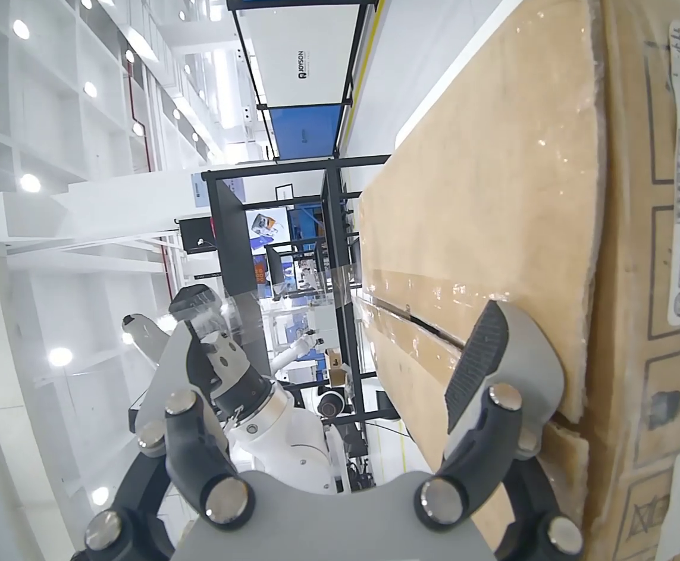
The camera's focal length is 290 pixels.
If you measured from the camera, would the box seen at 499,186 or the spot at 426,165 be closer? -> Going with the box seen at 499,186.
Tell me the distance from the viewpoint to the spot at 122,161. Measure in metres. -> 4.111 m, roughly.
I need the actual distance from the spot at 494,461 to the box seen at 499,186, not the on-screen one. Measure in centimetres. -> I get 8.6 cm.
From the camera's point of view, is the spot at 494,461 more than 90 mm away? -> no
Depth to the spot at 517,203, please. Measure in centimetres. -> 9.6 cm.
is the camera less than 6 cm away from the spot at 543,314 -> no
